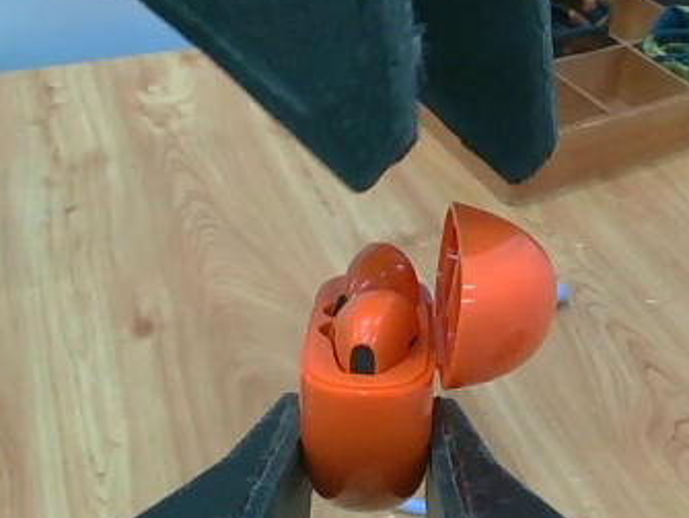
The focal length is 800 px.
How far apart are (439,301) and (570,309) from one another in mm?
370

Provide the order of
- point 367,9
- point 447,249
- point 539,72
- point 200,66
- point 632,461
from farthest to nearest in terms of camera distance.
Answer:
point 200,66 → point 632,461 → point 539,72 → point 447,249 → point 367,9

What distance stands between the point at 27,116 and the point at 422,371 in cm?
60.3

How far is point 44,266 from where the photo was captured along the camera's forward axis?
0.504 m

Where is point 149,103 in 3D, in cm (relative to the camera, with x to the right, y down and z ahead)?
(-15.4, -12.3, 66.0)

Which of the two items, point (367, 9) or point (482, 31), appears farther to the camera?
point (482, 31)

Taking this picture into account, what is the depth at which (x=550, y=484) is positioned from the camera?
37.7 cm

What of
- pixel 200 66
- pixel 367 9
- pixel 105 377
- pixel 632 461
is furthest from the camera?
pixel 200 66

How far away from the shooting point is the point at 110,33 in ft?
2.408

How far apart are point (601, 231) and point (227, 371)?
26.9 cm

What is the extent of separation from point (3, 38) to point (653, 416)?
60.6cm

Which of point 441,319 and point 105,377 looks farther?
point 105,377

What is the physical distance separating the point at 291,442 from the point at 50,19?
68.0cm

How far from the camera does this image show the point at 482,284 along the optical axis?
0.111 metres

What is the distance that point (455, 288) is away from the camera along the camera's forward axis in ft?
0.374

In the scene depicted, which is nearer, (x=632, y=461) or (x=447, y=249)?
(x=447, y=249)

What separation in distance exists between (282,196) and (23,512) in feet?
0.890

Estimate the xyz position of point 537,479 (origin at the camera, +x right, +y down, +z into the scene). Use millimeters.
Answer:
(95, 108, 379)

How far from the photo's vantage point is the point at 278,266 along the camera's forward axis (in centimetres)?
50.4

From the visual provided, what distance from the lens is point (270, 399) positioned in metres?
0.421

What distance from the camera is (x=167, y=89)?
2.225 ft

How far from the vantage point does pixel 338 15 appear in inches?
4.13

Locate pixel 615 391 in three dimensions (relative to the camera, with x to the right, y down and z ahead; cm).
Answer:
(14.8, 7.2, 42.3)
